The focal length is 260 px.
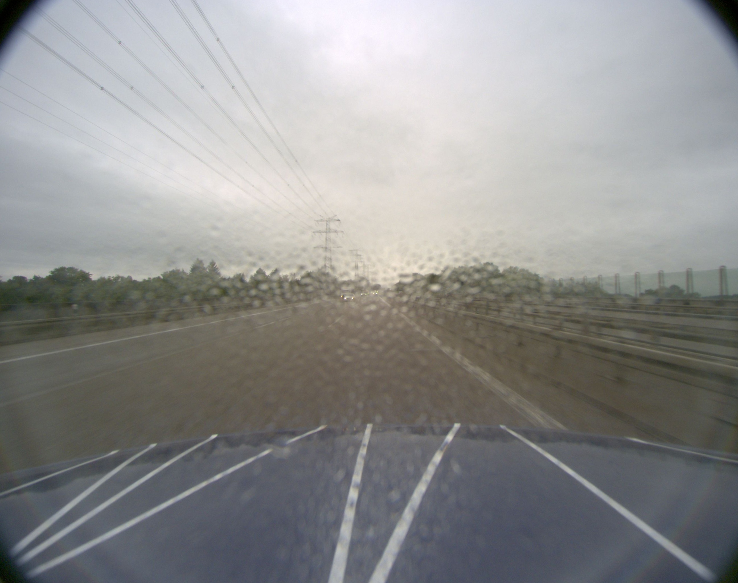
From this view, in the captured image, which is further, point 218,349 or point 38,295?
point 38,295

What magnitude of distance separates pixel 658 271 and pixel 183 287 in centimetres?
7195

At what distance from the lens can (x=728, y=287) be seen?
60.3 ft

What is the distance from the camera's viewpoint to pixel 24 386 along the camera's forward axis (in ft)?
17.2

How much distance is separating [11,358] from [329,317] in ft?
42.0

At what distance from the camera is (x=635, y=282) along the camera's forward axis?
24.9m

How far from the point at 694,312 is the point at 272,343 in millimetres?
30831

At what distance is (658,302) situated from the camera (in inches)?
900

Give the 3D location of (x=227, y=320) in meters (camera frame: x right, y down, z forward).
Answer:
(-9.79, 1.76, 17.68)

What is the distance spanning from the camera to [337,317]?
17.6m

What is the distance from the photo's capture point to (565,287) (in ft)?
112

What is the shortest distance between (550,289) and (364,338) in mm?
37815

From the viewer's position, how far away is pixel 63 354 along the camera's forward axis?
8.10 meters

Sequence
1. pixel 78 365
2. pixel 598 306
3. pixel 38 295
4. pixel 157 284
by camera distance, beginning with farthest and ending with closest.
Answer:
pixel 38 295 → pixel 157 284 → pixel 598 306 → pixel 78 365

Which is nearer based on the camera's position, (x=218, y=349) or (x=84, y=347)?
(x=218, y=349)

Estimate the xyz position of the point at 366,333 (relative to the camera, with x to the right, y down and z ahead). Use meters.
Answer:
(-0.14, 1.58, 10.43)

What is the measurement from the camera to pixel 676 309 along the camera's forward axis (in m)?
21.5

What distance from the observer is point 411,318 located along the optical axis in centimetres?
1554

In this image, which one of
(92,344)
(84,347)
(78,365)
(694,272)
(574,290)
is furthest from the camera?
(574,290)

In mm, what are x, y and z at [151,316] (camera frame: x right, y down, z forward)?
(-14080, 1391, 16670)

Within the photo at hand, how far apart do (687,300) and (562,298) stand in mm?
13721

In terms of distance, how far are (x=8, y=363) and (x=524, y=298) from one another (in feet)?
158

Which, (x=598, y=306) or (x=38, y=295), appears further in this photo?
(x=38, y=295)
